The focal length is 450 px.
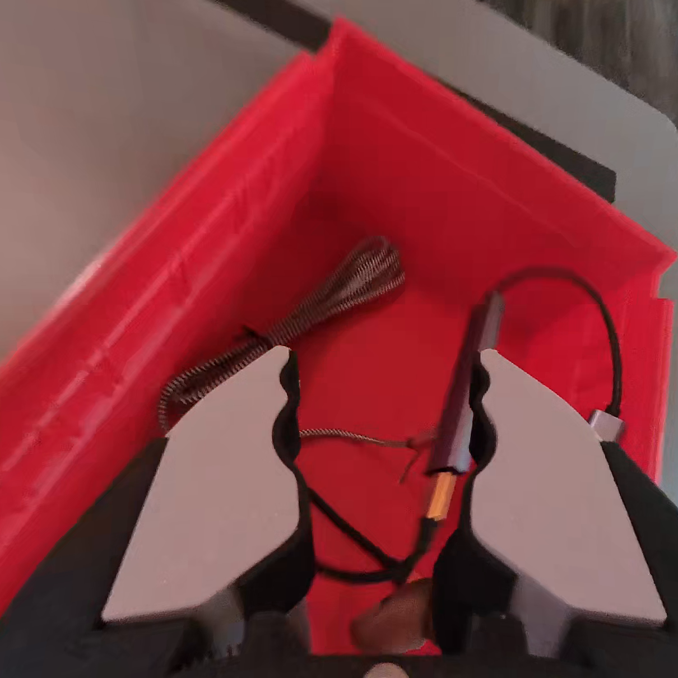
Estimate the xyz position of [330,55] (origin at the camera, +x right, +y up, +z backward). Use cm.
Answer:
(-0.2, 13.2, -23.0)

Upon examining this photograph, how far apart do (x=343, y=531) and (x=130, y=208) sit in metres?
0.215

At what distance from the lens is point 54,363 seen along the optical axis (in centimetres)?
14.1

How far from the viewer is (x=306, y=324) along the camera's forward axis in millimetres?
261

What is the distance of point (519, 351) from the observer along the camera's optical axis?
309 millimetres

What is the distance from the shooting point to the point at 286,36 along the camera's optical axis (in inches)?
14.70

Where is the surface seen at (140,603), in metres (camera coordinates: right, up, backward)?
(-0.027, -0.037, -0.062)

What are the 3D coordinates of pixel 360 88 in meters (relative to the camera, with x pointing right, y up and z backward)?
(0.014, 0.126, -0.245)

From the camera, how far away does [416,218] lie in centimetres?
28.5

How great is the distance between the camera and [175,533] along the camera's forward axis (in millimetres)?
72

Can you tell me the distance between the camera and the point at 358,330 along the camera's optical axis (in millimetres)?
280

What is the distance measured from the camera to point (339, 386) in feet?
0.858

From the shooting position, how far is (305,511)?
7.5cm
